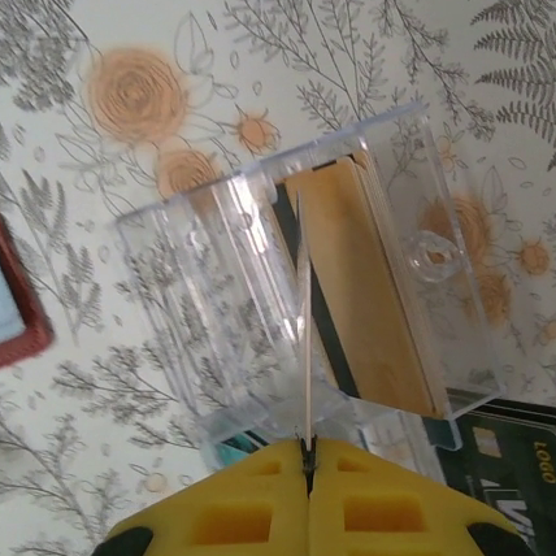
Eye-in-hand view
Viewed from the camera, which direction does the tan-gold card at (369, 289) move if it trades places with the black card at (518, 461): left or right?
right
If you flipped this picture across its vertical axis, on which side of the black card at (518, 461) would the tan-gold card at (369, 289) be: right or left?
right
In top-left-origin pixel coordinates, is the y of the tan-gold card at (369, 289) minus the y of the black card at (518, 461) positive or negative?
negative
